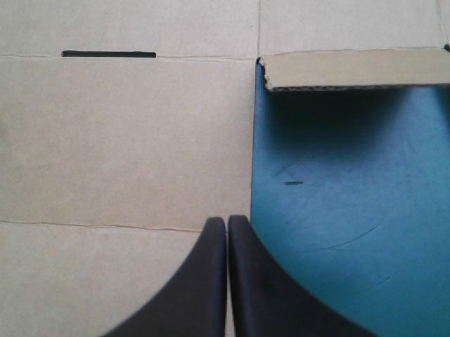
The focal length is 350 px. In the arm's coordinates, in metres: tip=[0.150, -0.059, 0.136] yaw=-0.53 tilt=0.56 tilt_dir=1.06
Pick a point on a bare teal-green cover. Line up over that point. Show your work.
Bare teal-green cover: at (351, 210)
Going straight down, the gripper lands at: (227, 234)
Error right in the picture ≈ 0.064 m
Error up in the picture ≈ 0.011 m
Picture right, in the arm's axes = (cos(yaw), sin(yaw)) = (cos(-0.53), sin(-0.53)) = (0.863, -0.506)
Picture up, in the arm's axes = (-sin(yaw), cos(yaw)) = (0.506, 0.863)
Move = error right · picture right + error up · picture up = 0.064 · (0.863, -0.506) + 0.011 · (0.506, 0.863) = (0.061, -0.023) m
Goal = tip + move = (0.150, -0.059) + (0.061, -0.023) = (0.211, -0.082) m
Distance to move = √(0.061² + (-0.023)²) = 0.065 m
Lined up before the move (within 0.02 m)? 0.065 ≥ 0.02, so no
